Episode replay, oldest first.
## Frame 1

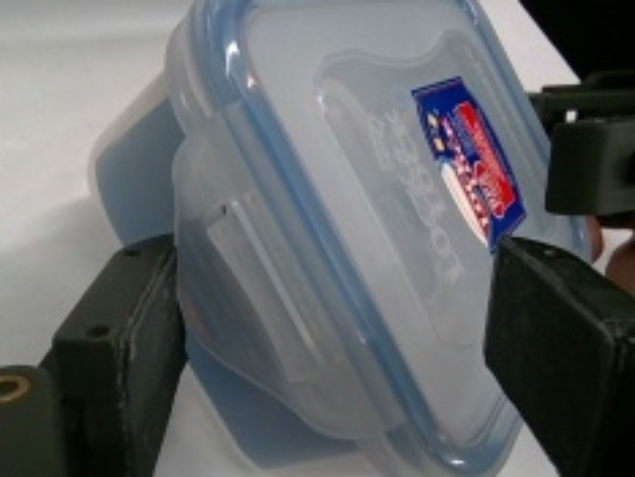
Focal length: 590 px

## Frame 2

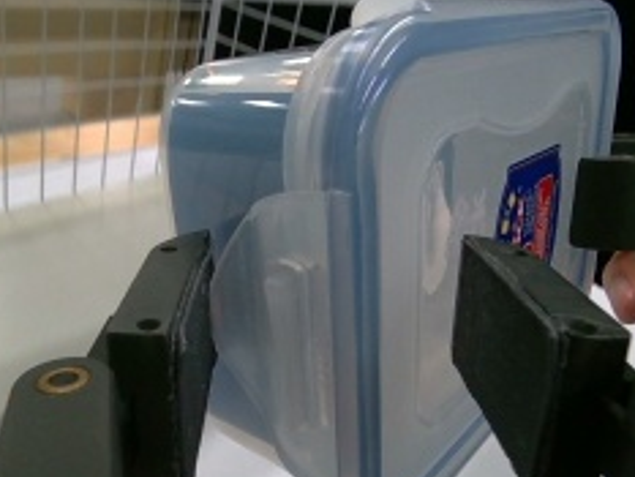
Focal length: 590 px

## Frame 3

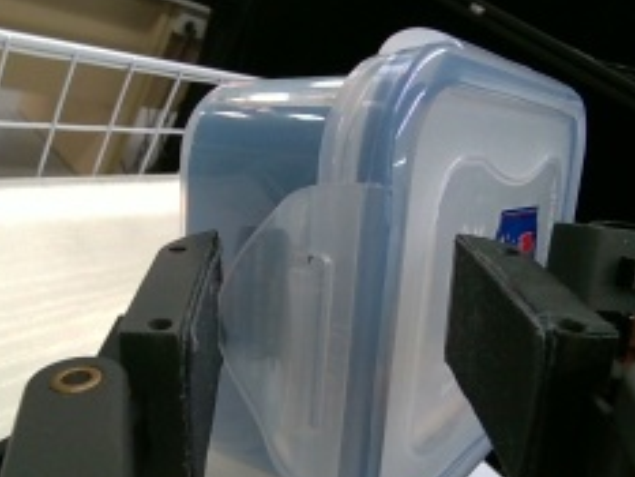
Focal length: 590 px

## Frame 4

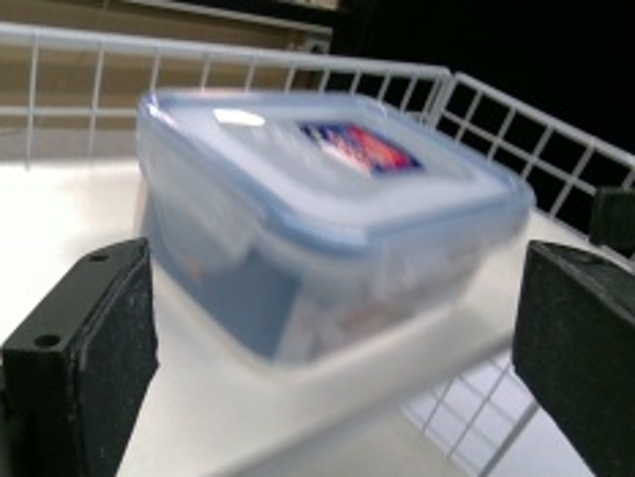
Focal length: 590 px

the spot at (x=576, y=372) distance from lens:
91 millimetres
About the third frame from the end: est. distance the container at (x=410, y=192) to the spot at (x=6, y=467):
73 millimetres
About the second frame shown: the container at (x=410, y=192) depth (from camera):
103 millimetres
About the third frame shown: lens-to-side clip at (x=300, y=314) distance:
104 millimetres
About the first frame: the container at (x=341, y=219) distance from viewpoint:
88 millimetres
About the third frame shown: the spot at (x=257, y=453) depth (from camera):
122 millimetres
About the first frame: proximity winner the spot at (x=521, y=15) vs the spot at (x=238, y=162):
The spot at (x=238, y=162)
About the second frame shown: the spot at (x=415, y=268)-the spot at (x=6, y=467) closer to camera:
The spot at (x=6, y=467)
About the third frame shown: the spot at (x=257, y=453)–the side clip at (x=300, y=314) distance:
38 millimetres
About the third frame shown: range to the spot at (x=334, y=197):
100 millimetres
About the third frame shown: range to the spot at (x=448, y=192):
125 millimetres
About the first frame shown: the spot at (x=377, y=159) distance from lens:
99 millimetres
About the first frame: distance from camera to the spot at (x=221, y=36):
81 millimetres
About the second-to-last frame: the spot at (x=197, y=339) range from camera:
86 millimetres
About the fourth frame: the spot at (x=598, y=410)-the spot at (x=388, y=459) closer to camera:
The spot at (x=598, y=410)
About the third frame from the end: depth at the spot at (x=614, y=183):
155 millimetres
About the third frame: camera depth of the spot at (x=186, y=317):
83 millimetres
